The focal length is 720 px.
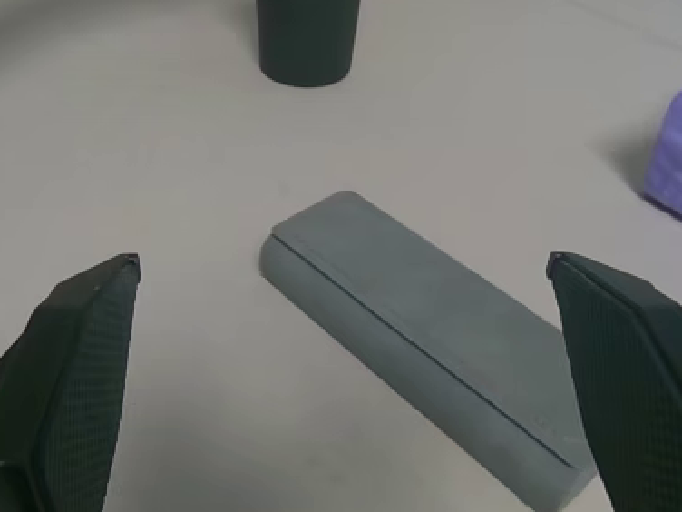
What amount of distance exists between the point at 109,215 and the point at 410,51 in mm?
271

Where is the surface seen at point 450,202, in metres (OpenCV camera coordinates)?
(0.058, -0.029, 0.389)

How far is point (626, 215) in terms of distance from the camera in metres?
0.390

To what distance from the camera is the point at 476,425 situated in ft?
0.860

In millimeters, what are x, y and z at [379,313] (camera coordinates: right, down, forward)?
(15, 23, 291)

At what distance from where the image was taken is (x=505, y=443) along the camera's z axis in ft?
0.836

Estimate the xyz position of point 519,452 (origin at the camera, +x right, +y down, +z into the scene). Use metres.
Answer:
(0.061, 0.067, 0.251)

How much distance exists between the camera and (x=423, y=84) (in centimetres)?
48.8

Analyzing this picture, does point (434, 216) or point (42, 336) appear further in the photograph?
point (434, 216)

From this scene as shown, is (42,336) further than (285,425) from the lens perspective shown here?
No

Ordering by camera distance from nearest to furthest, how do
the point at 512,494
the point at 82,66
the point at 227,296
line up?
the point at 512,494 → the point at 227,296 → the point at 82,66

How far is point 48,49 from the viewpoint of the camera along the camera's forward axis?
49.9cm

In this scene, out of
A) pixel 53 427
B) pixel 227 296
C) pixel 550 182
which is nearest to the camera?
pixel 53 427

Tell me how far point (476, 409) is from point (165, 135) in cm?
25.5

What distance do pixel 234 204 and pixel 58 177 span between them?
3.99 inches

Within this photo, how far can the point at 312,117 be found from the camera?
44.8 centimetres

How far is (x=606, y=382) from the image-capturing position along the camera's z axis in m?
0.109

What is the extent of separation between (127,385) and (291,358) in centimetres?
6.8

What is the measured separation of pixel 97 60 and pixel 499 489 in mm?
393

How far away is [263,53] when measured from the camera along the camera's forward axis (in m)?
0.475

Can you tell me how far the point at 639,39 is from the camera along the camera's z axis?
1.850 feet

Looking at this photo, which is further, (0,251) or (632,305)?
(0,251)

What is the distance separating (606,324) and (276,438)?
183mm
